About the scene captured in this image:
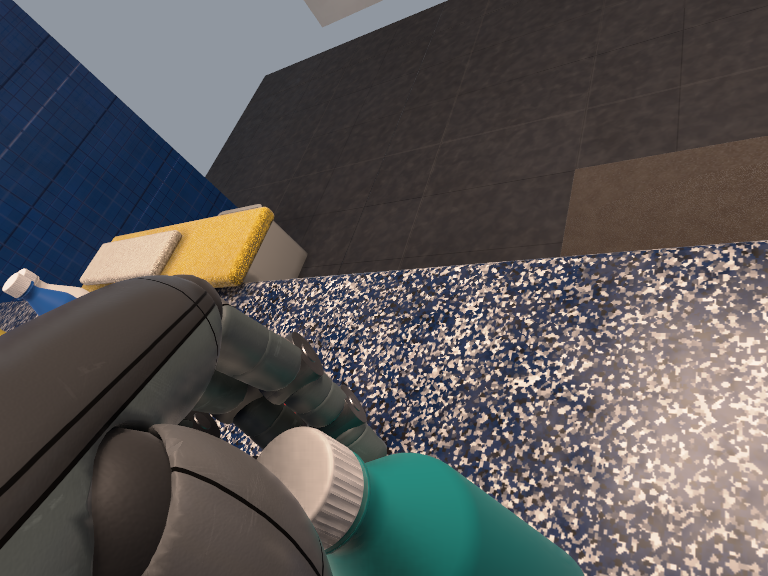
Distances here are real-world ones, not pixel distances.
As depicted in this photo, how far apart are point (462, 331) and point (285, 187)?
2380mm

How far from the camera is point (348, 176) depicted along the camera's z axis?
2.55 meters

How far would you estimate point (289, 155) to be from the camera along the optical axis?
9.838ft

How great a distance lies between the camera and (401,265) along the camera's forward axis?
200.6cm

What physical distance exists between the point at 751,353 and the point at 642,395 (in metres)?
0.09

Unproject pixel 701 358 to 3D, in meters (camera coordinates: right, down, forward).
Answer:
(0.258, 0.057, 0.440)

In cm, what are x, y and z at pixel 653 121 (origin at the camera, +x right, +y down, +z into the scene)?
(87.0, -53.8, 174.9)

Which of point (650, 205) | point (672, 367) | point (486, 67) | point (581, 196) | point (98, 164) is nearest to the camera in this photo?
point (672, 367)

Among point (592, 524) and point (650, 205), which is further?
point (650, 205)

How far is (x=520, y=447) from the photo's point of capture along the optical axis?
47.9 centimetres

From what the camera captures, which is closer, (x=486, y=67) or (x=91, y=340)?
(x=91, y=340)

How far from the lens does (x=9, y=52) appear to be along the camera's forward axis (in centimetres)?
202.8

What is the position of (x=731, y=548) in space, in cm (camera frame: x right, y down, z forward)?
(23.3, 17.5, 36.4)

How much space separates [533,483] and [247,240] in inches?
23.36

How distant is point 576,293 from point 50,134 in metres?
2.27

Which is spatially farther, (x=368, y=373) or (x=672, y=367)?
(x=368, y=373)

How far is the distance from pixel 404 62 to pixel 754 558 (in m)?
2.89

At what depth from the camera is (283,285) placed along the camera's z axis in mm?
809

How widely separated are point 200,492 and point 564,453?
42.9 centimetres

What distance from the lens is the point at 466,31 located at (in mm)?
2721

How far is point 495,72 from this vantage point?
2.38 meters

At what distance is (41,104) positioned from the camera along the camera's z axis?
2.11 m

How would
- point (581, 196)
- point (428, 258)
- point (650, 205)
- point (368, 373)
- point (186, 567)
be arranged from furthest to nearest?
point (428, 258)
point (581, 196)
point (650, 205)
point (368, 373)
point (186, 567)
